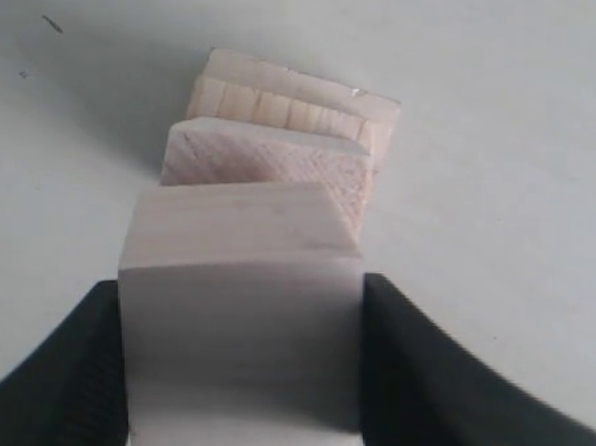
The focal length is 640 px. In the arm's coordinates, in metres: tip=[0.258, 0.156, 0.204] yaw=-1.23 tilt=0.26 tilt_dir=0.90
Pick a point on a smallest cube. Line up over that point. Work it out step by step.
Smallest cube: at (241, 317)
Going straight down, the gripper lands at: (238, 327)
Offset right in the image ≈ 0.001 m
Offset up in the image ≈ 0.007 m
Image right, in the arm's axes = (cos(yaw), sin(yaw)) = (cos(-1.23), sin(-1.23)) = (0.334, -0.942)
Image up, in the arm's axes = (-sin(yaw), cos(yaw)) = (0.942, 0.334)
Move = offset right * image right + offset up * image up = 0.001 * (0.334, -0.942) + 0.007 * (0.942, 0.334) = (0.007, 0.001) m
Target = tip + move = (0.258, 0.156) + (0.007, 0.001) = (0.265, 0.157) m
Length of the move = sqrt(0.007^2 + 0.001^2) = 0.007 m
Lined up before the move (within 0.02 m)? 0.007 < 0.02, so yes
